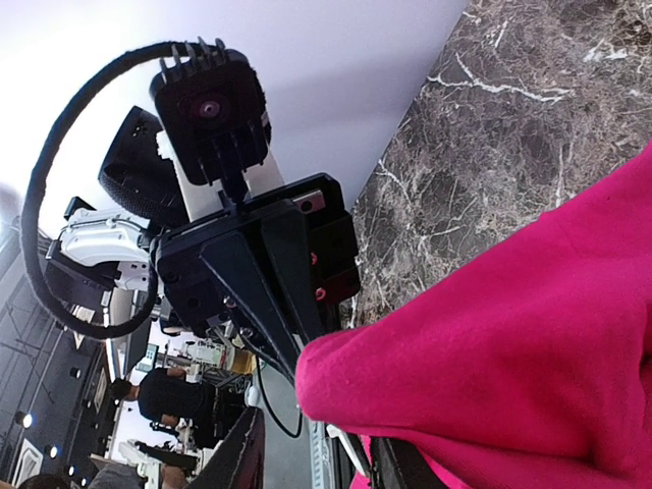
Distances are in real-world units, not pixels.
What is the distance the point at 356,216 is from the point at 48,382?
470.5cm

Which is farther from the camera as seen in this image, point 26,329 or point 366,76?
point 26,329

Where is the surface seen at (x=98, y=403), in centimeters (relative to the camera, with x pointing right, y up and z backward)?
(-299.7, -217.9, -380.6)

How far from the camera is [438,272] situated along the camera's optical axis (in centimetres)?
34.1

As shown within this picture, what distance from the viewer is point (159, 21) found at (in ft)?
1.414

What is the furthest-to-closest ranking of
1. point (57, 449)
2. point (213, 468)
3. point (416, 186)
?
point (57, 449), point (416, 186), point (213, 468)

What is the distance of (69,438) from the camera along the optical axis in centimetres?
321.3

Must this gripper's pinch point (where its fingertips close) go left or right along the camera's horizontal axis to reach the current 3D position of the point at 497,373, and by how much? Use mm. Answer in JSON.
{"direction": "right", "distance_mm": 46}

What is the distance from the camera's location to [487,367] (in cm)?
7.7

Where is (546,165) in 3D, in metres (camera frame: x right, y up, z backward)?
(0.185, 0.064, -0.234)

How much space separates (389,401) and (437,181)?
1.140 ft

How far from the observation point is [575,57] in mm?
211

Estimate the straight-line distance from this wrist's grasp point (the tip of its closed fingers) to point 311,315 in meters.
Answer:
0.039

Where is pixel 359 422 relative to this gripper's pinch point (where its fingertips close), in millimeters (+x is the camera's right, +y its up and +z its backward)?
(11, 7, 12)

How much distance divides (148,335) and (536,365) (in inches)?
45.70

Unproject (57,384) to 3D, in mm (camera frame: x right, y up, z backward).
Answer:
(-3329, -1791, -3383)

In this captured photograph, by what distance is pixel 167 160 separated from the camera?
0.653 ft

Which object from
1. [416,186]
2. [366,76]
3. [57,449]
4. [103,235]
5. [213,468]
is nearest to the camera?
[213,468]

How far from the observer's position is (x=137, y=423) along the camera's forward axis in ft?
8.691

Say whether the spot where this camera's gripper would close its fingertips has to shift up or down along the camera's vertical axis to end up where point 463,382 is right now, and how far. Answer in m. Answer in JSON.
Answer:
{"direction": "up", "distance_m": 0.018}

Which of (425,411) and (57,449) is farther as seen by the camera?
(57,449)

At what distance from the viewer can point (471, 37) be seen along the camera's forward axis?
1.222ft

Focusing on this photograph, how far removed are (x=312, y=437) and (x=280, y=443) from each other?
163 mm

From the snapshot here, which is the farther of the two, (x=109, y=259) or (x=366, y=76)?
(x=366, y=76)

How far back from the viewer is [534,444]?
0.073m

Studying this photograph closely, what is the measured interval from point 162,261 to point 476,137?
1.074 ft

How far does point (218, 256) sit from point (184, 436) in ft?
9.924
